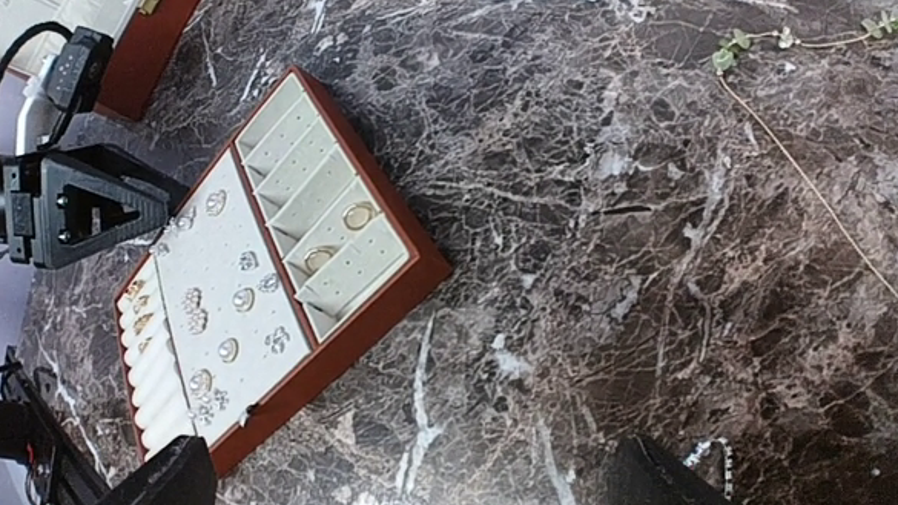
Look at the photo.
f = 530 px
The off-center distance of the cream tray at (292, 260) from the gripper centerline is 0.053 m to the left.
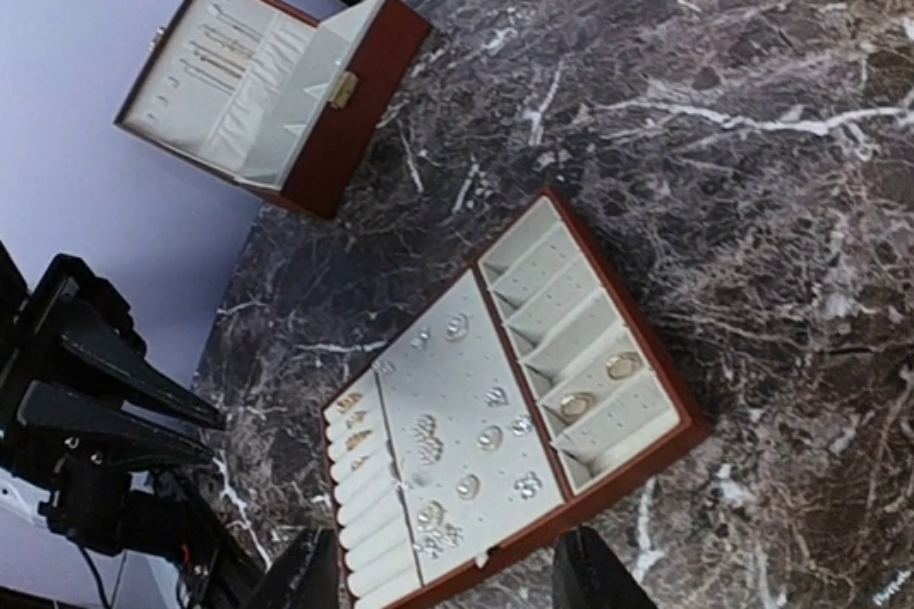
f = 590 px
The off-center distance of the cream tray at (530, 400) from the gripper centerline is 0.038 m to the right.
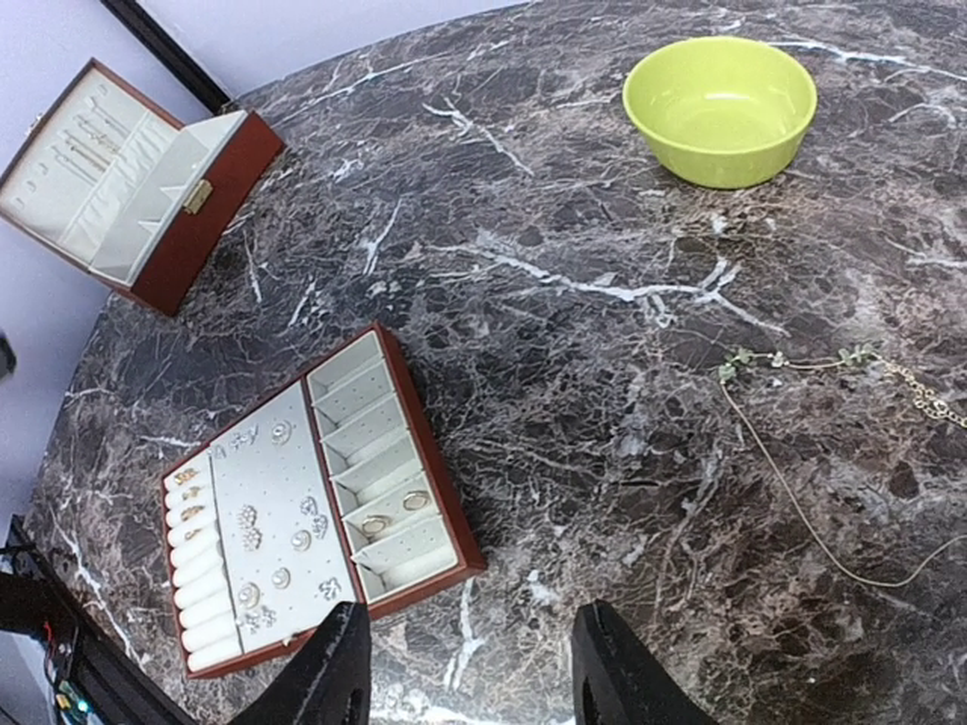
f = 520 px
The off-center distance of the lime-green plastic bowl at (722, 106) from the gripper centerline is 0.161 m to the right.
